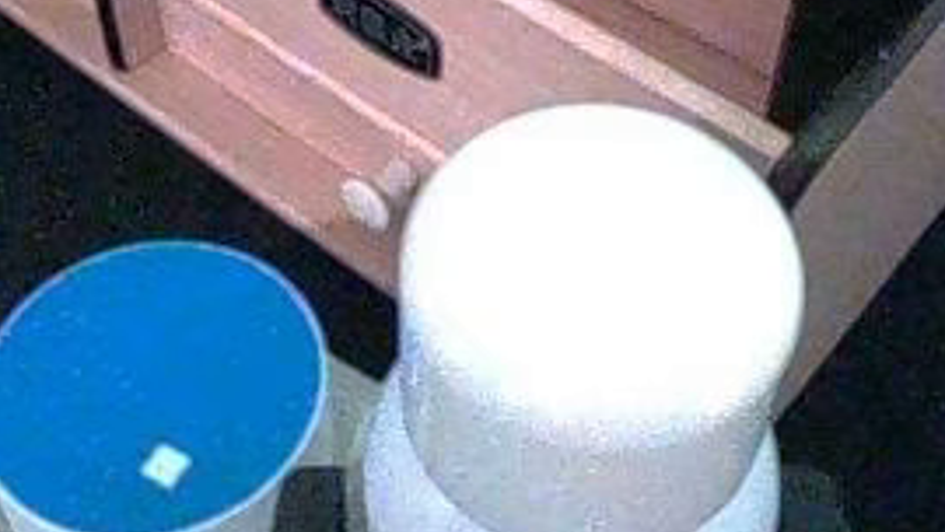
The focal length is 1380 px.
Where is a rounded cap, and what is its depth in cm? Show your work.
Position in the image: (596, 267)
Opposite edges: (404, 332), (796, 332)
Span in pixels = 796 − 404 = 392 px
Physical span ≈ 3.3 cm
Distance from the camera = focal length × physical span ÷ span in pixels = 1380 × 3.3 ÷ 392 = 11.6 cm
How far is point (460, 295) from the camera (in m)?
0.11
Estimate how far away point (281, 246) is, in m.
0.30
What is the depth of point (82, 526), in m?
0.19
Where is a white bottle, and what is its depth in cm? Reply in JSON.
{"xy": [575, 470], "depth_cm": 11.3}
